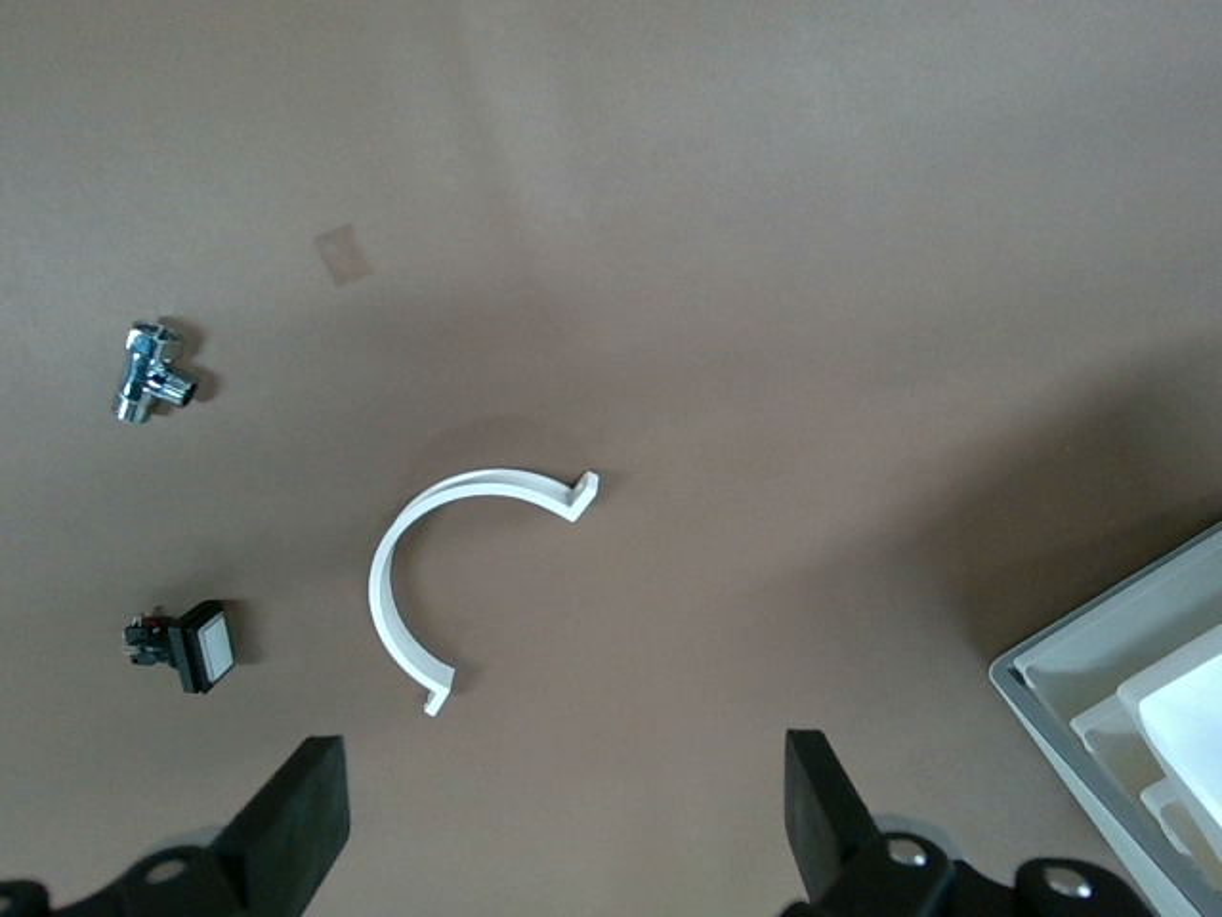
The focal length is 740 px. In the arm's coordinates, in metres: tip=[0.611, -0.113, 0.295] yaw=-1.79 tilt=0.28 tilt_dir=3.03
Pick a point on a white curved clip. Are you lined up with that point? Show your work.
White curved clip: pixel (499, 482)
Spot straight below the gripper: (582, 394)
Gap right in the picture ≈ -0.052 m
Gap up in the picture ≈ -0.052 m
Picture right, in the arm's axes = (cos(yaw), sin(yaw)) = (cos(-1.79), sin(-1.79)) = (-0.217, -0.976)
Picture up, in the arm's axes = (-sin(yaw), cos(yaw)) = (0.976, -0.217)
Move = gap right · picture right + gap up · picture up = -0.052 · (-0.217, -0.976) + (-0.052) · (0.976, -0.217) = (-0.039, 0.062) m
Goal = tip + move = (0.611, -0.113) + (-0.039, 0.062) = (0.572, -0.051) m
Distance to move = √((-0.039)² + 0.062²) = 0.073 m
Lined up (within 0.02 m)? 0.073 ≥ 0.02, so no
